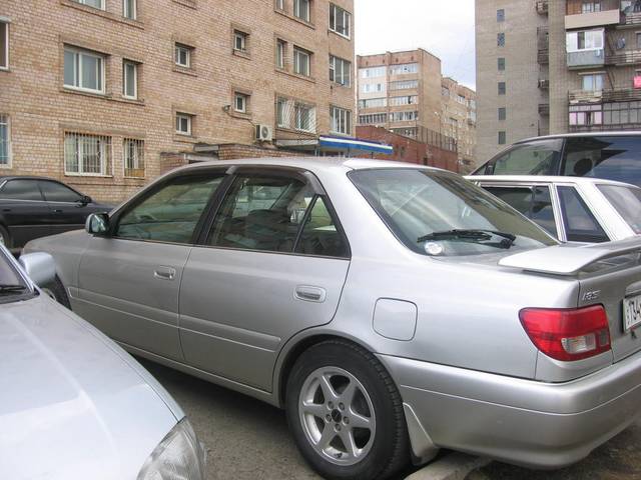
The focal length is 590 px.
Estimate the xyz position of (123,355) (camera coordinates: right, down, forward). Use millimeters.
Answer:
(-706, 415, 2119)

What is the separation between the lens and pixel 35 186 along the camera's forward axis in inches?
445

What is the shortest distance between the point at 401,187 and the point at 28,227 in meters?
9.58

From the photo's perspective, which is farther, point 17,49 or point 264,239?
point 17,49

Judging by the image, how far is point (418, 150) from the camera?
56344 millimetres

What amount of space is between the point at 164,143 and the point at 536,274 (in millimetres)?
21674

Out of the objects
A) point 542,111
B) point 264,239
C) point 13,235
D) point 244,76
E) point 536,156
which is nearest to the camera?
point 264,239

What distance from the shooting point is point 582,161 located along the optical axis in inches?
271

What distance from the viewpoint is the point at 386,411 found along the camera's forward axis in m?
2.59

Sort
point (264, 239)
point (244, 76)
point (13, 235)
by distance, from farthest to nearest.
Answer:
point (244, 76) → point (13, 235) → point (264, 239)

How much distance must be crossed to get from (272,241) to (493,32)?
2664 inches

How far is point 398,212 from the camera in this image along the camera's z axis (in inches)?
119

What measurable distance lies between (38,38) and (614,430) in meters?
20.2

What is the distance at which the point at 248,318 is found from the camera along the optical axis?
3174mm

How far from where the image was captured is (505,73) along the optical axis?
207ft

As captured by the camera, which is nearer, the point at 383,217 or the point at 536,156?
the point at 383,217

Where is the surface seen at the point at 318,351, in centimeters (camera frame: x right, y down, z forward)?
(-1, 54, 287)

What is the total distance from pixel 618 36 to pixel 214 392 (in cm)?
5251

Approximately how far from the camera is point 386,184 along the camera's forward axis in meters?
3.27

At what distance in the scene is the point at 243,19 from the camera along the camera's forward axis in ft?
86.7

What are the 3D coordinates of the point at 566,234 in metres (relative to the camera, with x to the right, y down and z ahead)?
(2.10, -0.05, 5.06)

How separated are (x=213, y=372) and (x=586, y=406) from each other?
6.57 feet

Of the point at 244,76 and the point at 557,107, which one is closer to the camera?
the point at 244,76
